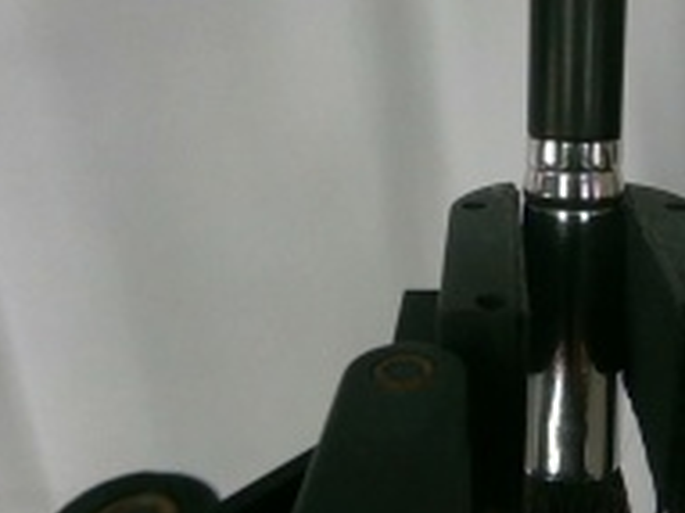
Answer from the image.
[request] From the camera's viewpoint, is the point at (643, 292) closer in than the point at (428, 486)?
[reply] No.
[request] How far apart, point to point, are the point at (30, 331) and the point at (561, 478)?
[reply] The distance is about 18.2 cm.
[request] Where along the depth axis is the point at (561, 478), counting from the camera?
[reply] Somewhere near 8.9 cm.
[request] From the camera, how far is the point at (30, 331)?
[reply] Somewhere near 23.6 cm.
